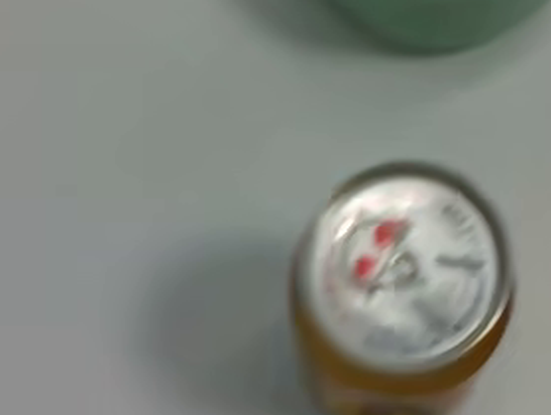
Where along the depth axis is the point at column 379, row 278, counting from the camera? 319 millimeters
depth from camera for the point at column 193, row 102 425 millimeters
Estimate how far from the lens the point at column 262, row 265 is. 402 millimeters
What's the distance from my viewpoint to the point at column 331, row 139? 425 millimeters
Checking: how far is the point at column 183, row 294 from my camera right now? 397 millimeters
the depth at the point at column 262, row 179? 415 millimeters
